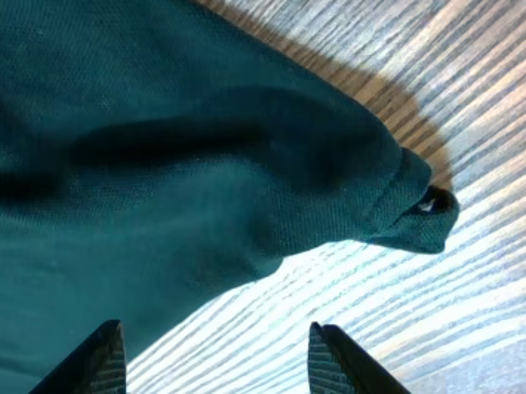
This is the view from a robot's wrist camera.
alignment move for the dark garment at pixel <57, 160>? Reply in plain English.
In the plane perpendicular to the gripper's axis, the tool must move to align with the dark garment at pixel <57, 160> by 4.7 centimeters to the left and 1.8 centimeters up.
